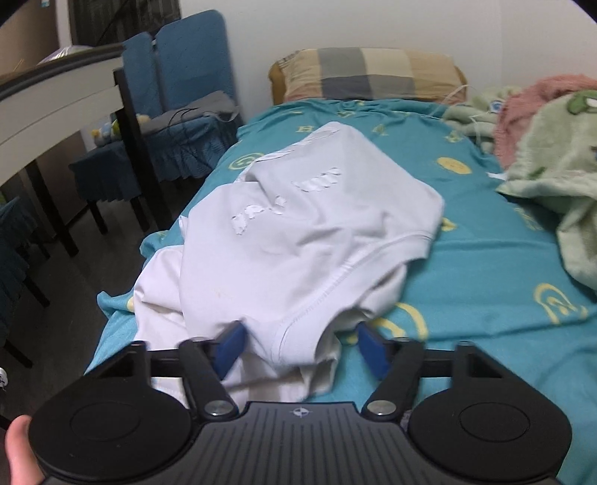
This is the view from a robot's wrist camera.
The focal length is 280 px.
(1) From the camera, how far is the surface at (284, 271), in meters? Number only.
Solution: 0.185
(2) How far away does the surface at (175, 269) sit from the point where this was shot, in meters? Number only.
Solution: 0.224
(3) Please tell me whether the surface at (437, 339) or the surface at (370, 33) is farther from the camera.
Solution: surface at (370, 33)
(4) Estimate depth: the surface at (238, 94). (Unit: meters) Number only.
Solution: 1.162
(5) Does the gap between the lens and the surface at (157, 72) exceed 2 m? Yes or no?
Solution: No
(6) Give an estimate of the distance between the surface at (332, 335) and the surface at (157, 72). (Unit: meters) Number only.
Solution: 1.471
